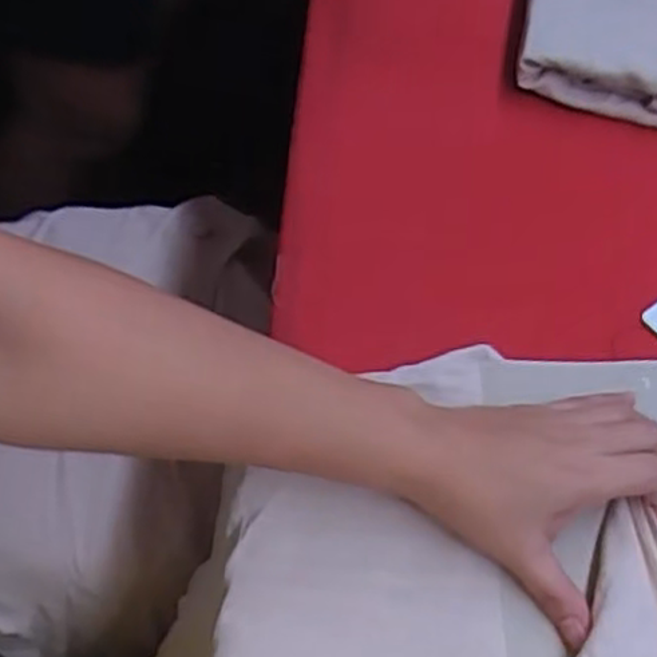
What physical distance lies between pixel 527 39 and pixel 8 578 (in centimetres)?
51.2

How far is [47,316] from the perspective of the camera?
1.117 feet

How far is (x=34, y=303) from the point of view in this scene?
0.338 m

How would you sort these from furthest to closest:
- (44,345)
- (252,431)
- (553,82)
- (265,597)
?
1. (553,82)
2. (265,597)
3. (252,431)
4. (44,345)

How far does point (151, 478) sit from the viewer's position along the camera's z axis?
651mm

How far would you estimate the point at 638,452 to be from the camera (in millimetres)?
435

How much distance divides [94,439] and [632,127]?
0.426 m

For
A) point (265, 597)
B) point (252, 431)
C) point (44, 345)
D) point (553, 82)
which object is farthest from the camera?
point (553, 82)

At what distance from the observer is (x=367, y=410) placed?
422 millimetres

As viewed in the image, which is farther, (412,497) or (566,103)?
(566,103)

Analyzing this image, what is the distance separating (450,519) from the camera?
1.417 ft

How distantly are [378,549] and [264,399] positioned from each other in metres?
0.110

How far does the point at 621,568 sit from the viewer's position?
0.433 meters

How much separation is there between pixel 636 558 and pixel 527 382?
0.375 ft

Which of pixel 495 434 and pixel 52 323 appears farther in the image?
pixel 495 434

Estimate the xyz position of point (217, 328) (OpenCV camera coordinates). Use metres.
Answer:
(-0.047, 0.000, 0.391)

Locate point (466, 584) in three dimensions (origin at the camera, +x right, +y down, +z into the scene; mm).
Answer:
(67, 125, 437)

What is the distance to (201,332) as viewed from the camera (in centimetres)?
38.3

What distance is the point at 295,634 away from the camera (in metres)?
0.426

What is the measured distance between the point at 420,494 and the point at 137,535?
1.005ft

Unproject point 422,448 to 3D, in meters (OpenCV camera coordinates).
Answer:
(0.044, 0.057, 0.423)

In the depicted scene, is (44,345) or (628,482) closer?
(44,345)
